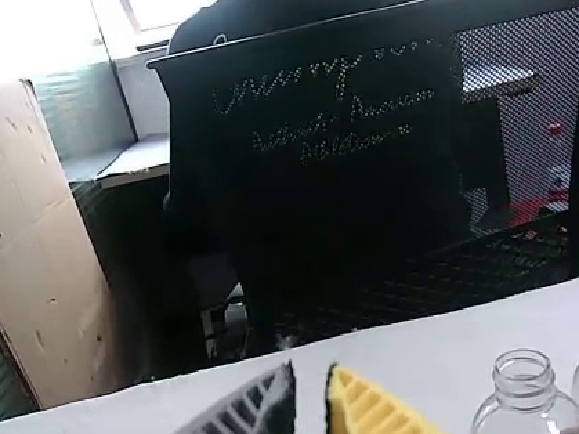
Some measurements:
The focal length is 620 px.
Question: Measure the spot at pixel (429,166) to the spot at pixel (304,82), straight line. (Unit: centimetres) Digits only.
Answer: 15.8

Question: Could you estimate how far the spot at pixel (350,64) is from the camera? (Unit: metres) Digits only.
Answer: 0.602

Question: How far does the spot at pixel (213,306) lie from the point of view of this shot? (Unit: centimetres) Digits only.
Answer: 173.5

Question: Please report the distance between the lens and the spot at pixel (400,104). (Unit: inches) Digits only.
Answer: 24.5

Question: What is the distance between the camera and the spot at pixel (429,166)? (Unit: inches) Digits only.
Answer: 25.6

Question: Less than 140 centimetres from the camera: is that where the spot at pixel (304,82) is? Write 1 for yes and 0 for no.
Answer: 1

